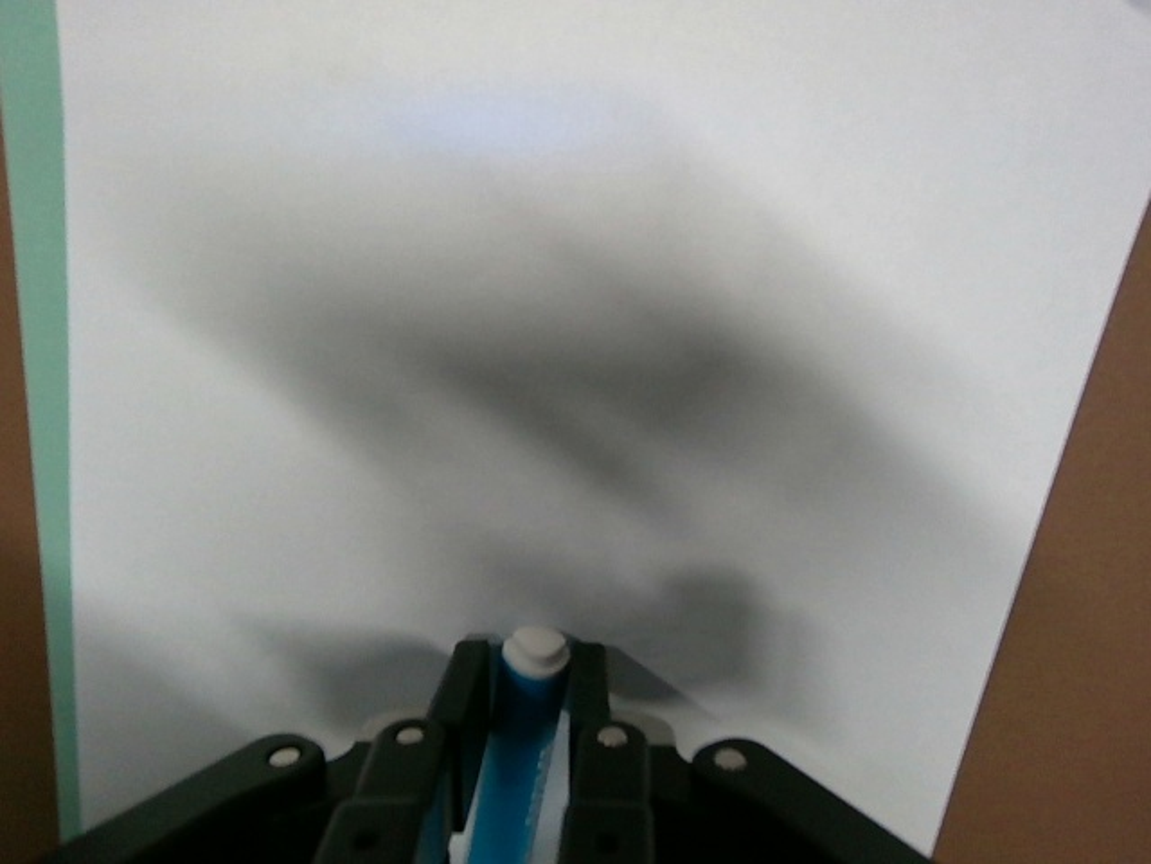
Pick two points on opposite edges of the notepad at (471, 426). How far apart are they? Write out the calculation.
Actual span ≈ 21.4 cm
Endpoints: (71, 426), (1067, 426)
Span in pixels = 1067 - 71 = 996 px
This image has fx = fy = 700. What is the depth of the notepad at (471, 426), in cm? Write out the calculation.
Distance = focal length * actual span / span in pixels = 700 * 21.4 / 996 = 15.0 cm
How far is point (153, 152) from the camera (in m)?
0.139
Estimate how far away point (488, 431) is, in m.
0.149
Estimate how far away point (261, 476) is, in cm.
15.4
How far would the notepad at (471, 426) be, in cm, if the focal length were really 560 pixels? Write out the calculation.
Distance = focal length * actual span / span in pixels = 560 * 21.4 / 996 = 12.0 cm
